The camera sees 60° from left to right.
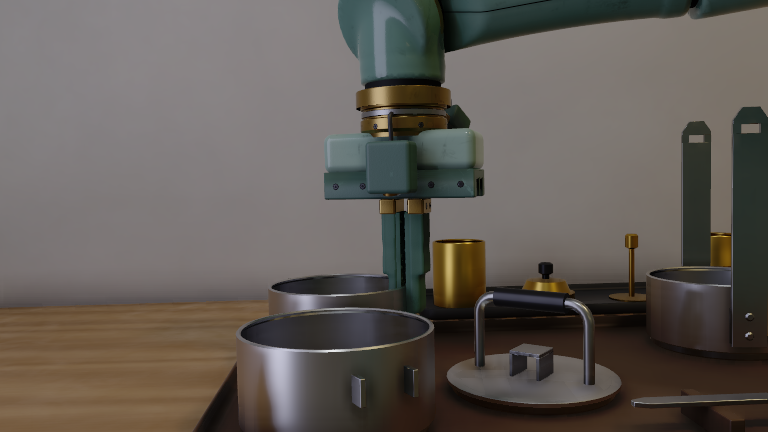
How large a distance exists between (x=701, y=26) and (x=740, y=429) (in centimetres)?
64.8

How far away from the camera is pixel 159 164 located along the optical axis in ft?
2.639

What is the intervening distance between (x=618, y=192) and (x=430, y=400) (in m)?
0.569

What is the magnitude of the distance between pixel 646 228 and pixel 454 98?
295 mm

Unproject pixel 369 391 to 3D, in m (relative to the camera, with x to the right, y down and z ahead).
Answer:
(-0.007, 0.085, 0.323)

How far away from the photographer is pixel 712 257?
72.3 centimetres

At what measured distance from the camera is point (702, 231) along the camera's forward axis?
58.6 centimetres

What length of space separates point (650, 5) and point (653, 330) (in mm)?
252

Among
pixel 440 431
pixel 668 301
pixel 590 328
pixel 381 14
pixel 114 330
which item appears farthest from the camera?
pixel 114 330

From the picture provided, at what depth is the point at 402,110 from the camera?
1.502 ft

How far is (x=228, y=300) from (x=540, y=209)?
40.4 cm

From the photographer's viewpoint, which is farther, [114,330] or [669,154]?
[669,154]

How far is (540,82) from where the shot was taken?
825 mm

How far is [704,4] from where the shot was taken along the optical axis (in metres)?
0.428

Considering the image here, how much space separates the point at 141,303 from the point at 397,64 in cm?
50.6

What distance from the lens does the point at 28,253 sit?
2.627 ft

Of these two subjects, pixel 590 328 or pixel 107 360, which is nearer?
pixel 590 328

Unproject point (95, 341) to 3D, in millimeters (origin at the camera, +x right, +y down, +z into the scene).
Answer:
(-264, 115, 608)

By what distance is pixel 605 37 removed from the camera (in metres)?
0.827

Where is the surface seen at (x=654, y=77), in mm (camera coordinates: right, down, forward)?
(340, -174, 833)

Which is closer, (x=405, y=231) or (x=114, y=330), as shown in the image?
(x=405, y=231)

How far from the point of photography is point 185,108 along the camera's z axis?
0.803m

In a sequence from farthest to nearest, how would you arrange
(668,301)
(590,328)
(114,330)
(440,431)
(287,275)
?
(287,275) → (114,330) → (668,301) → (590,328) → (440,431)
